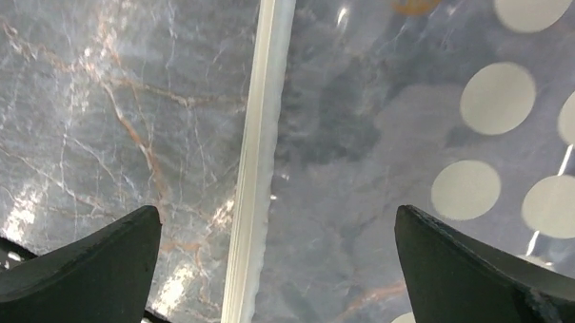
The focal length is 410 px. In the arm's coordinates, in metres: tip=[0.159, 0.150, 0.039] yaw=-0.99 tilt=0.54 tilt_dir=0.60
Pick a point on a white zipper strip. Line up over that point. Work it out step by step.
White zipper strip: at (254, 226)
Spot straight below the gripper: (279, 179)
Offset right in the picture ~ -0.012 m
Offset up in the picture ~ -0.023 m
Picture right, in the arm's axes = (cos(yaw), sin(yaw)) = (cos(-0.99), sin(-0.99)) = (0.549, -0.836)
Picture up, in the arm's axes = (-sin(yaw), cos(yaw)) = (0.836, 0.549)
Move = offset right * picture right + offset up * picture up = -0.012 * (0.549, -0.836) + (-0.023) * (0.836, 0.549) = (-0.026, -0.003) m
New position = tip + move = (0.159, 0.150) + (-0.026, -0.003) = (0.133, 0.147) m
Distance to move = sqrt((-0.026)**2 + (-0.003)**2) = 0.026 m
Lined up before the move (within 0.02 m)? 0.026 >= 0.02, so no
